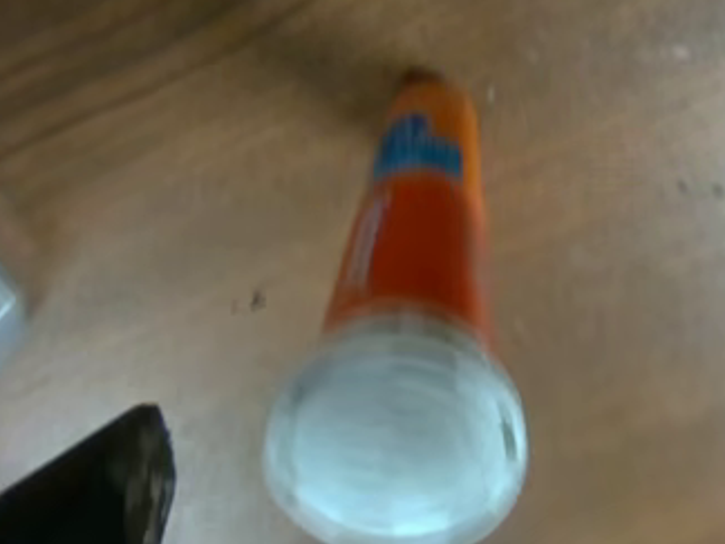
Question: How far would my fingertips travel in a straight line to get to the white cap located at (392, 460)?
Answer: 0.7 centimeters

